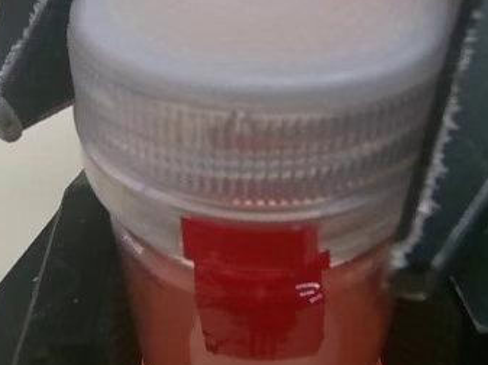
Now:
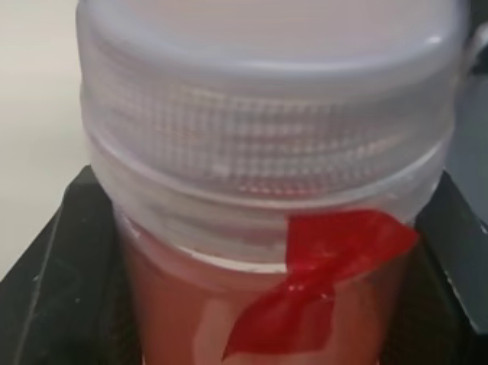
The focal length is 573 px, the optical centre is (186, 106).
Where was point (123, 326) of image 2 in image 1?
on the gripper
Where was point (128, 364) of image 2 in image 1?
on the gripper
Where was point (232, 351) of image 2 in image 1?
on the gripper
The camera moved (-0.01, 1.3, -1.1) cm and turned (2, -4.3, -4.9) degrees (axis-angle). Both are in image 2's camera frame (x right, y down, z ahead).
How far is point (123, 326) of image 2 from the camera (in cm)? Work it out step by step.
Same point in image 1: it moves with the camera, so can't triangulate
Depth ≈ 6.2 cm
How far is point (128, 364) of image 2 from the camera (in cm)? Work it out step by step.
Same point in image 1: it moves with the camera, so can't triangulate
Depth ≈ 6.4 cm
